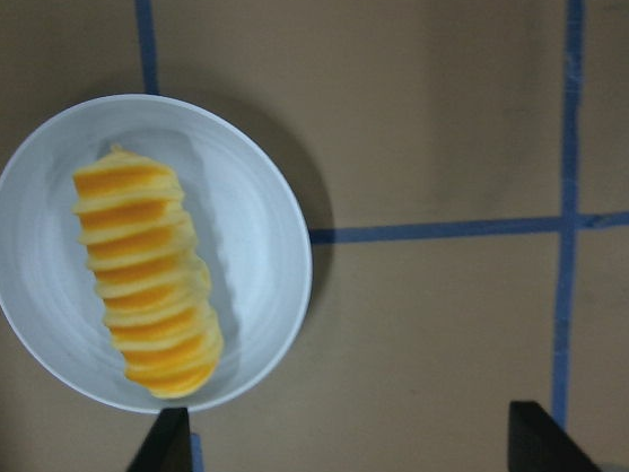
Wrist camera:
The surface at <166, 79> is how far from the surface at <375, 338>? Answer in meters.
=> 0.208 meters.
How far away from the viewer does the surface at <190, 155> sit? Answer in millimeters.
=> 320 millimeters.
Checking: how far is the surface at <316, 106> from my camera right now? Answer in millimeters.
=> 311 millimeters.
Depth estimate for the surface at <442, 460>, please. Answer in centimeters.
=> 36.0 centimeters.
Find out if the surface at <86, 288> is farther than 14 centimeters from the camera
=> Yep.
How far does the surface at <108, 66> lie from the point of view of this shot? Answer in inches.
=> 12.4 inches.
